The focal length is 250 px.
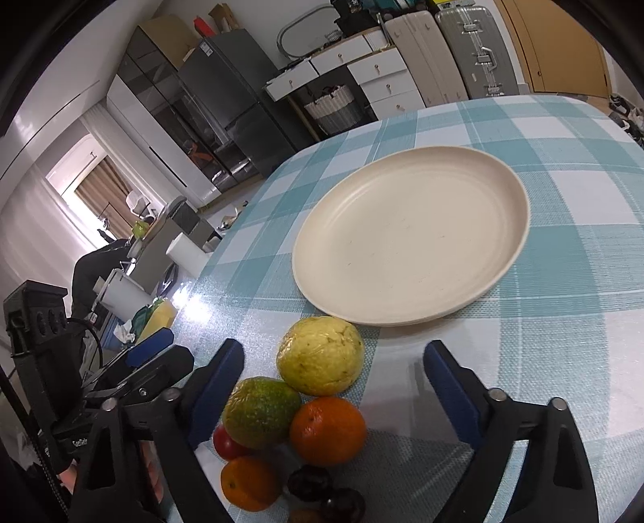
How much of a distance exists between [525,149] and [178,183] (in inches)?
142.58

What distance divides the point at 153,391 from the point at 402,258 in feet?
0.67

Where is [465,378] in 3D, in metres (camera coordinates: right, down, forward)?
(0.048, 0.037, 0.076)

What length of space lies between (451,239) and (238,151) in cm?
261.9

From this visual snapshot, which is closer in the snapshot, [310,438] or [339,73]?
[310,438]

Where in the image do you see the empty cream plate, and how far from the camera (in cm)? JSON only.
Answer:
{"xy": [410, 237], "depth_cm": 19.4}

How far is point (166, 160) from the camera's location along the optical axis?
238.0 centimetres

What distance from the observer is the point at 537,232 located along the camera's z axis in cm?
13.4

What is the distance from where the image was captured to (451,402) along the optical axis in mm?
78

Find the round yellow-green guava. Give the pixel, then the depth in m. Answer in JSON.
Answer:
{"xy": [319, 355], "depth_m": 0.138}

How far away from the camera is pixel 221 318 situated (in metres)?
0.28

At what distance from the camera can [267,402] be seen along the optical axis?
0.13 meters

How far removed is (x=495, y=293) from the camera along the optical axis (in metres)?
0.13

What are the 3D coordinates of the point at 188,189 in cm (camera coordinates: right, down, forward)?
(-198.0, -120.8, 278.9)

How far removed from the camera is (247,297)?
27.1 centimetres

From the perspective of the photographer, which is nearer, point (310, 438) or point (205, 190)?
point (310, 438)

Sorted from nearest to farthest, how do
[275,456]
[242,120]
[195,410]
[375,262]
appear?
[195,410]
[275,456]
[375,262]
[242,120]

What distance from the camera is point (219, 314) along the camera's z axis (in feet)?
0.93

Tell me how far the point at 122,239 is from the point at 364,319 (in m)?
2.38

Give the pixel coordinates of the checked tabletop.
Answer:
[564,322]
